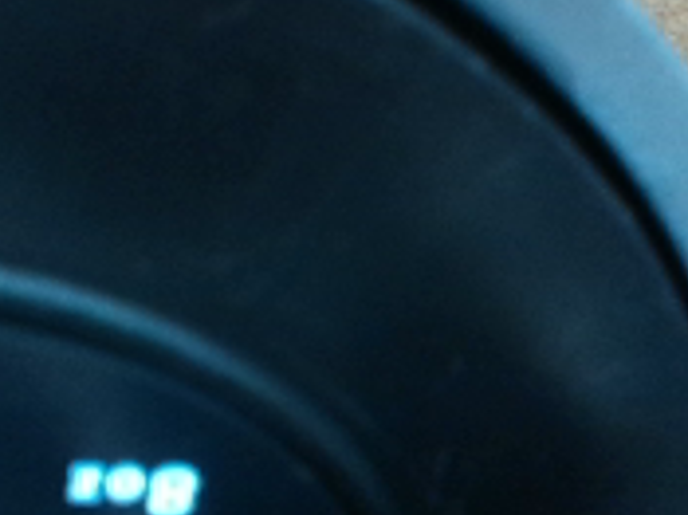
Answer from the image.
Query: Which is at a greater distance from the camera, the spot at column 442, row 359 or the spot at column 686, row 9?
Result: spot at column 686, row 9
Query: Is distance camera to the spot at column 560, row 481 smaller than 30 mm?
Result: No.
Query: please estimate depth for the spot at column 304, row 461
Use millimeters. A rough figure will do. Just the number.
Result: 62
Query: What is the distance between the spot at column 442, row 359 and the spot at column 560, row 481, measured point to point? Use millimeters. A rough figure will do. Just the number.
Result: 12
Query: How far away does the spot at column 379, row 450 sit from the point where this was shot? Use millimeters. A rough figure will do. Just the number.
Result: 63
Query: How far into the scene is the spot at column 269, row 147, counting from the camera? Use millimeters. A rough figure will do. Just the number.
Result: 53
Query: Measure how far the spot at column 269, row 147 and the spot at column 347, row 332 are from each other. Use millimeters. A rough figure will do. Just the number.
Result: 11
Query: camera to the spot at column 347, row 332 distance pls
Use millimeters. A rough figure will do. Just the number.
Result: 59
